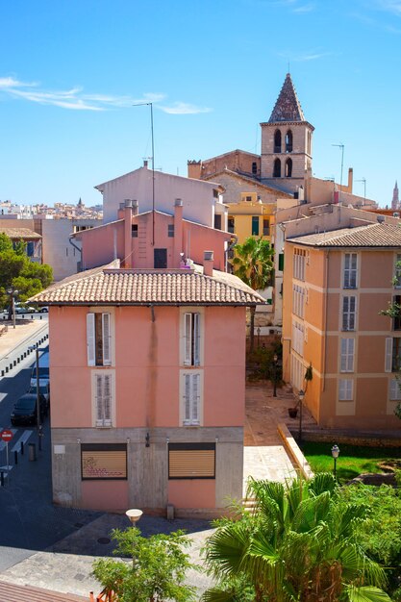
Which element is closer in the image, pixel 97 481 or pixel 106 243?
pixel 97 481

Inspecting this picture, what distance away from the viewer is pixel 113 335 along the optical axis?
21062mm

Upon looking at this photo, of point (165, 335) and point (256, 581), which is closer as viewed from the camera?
point (256, 581)

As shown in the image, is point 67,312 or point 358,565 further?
point 67,312

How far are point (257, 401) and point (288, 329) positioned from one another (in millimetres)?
5044

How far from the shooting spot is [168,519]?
69.9 feet

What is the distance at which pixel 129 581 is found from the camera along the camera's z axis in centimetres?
1227

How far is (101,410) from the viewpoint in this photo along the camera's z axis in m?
21.3

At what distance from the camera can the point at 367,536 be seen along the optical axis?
1173 centimetres

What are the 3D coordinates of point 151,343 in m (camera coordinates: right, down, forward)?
(-1.56, 1.36, 21.20)

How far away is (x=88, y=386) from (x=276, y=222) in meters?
26.0

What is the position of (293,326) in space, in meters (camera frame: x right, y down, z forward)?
(5.13, 1.40, 36.59)

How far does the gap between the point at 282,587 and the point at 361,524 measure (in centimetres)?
178

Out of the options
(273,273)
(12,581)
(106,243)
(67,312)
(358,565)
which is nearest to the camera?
(358,565)

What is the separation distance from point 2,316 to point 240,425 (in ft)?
167

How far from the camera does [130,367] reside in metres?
21.3

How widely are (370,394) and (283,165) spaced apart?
2029 inches

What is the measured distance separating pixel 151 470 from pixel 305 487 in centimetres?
1094

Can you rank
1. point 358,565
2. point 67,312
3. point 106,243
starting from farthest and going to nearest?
point 106,243, point 67,312, point 358,565

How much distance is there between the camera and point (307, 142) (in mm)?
79625

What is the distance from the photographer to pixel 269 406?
3434 cm

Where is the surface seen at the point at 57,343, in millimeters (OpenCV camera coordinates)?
(-4523, 1351, 21000)

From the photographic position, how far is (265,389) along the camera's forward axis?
37.6 metres
